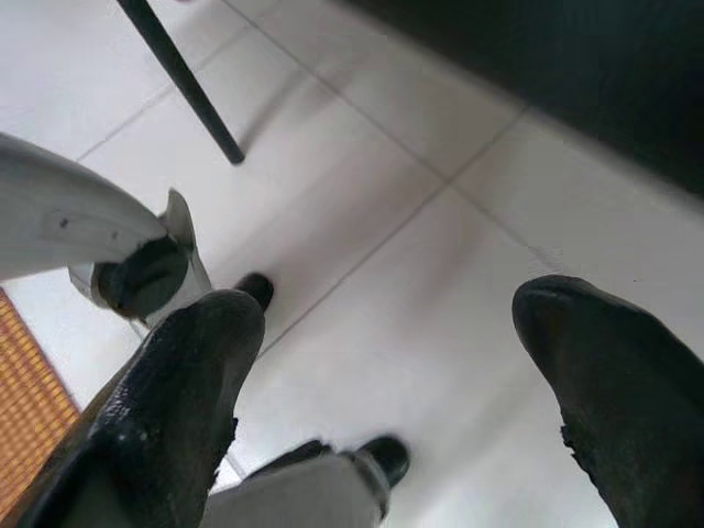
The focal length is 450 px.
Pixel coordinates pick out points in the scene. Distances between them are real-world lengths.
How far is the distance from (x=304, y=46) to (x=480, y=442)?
2.608 ft

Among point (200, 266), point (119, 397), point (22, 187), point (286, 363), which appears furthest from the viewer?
point (286, 363)

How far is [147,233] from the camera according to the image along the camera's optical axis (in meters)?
0.355

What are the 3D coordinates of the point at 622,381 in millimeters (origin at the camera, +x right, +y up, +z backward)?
(42, -19, -69)

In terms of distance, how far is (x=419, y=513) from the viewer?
0.566 m

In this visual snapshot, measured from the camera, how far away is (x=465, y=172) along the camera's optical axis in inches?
30.51

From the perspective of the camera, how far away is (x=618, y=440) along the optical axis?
0.229ft

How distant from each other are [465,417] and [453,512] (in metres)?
0.118

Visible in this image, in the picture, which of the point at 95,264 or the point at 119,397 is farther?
the point at 95,264

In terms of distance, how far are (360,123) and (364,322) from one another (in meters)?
0.387

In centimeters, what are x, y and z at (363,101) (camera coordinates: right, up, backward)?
(2.3, 29.7, -84.7)

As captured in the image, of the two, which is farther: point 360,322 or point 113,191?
point 360,322

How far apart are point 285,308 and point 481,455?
34.7 centimetres

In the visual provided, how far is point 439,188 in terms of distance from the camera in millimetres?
765

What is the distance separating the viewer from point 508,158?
2.559ft

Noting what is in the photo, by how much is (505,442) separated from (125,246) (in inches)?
20.51

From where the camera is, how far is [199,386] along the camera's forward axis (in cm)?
7.0

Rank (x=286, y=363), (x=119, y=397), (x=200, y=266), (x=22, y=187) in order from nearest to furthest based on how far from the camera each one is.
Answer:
(x=119, y=397) < (x=22, y=187) < (x=200, y=266) < (x=286, y=363)

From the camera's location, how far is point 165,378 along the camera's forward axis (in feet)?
0.209

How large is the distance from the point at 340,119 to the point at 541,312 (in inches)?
31.57

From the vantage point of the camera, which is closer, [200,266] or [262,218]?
[200,266]

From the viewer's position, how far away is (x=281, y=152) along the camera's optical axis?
0.822 metres

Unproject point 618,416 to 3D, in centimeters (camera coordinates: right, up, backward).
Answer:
(4.2, -2.5, -6.9)
